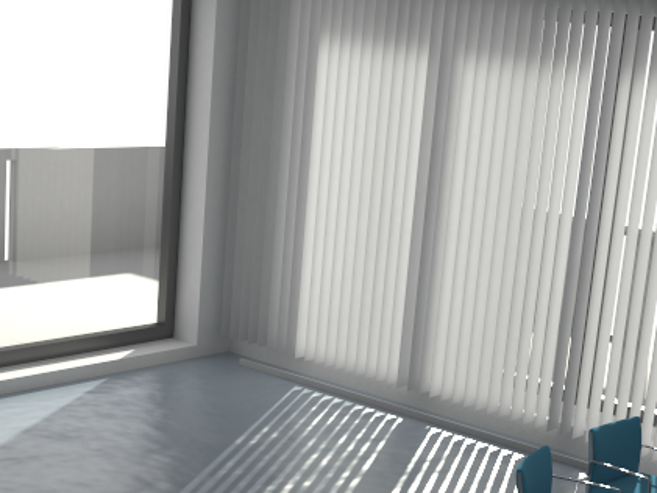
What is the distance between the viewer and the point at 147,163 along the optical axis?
35.8 ft

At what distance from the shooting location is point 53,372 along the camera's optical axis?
10079 mm

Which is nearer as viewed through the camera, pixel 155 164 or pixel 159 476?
pixel 159 476

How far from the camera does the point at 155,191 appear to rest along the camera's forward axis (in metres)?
11.0

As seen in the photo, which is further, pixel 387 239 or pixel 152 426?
pixel 387 239

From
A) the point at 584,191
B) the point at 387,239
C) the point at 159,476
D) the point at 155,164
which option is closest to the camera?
the point at 159,476

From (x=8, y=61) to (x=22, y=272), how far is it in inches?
58.7

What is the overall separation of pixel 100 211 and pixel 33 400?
5.45 feet

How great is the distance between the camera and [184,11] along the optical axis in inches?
427

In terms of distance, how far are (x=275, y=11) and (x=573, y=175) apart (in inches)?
111

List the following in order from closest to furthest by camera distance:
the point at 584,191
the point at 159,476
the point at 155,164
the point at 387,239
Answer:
the point at 159,476, the point at 584,191, the point at 387,239, the point at 155,164

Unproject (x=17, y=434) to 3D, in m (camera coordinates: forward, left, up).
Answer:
(8.91, 1.98, -1.21)

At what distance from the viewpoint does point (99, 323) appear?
1078cm

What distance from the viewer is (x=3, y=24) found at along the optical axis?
970 cm

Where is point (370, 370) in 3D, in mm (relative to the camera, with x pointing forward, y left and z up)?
(10359, -317, -932)

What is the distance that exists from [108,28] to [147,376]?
2.57 metres

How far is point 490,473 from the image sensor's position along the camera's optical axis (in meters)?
8.85

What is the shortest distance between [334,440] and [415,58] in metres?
2.78

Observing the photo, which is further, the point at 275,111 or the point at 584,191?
the point at 275,111

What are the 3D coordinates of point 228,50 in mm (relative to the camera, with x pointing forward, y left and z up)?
(10903, 760, 1492)

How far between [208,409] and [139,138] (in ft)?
7.52

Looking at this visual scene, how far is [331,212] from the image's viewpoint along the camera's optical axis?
413 inches

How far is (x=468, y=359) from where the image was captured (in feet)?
31.8
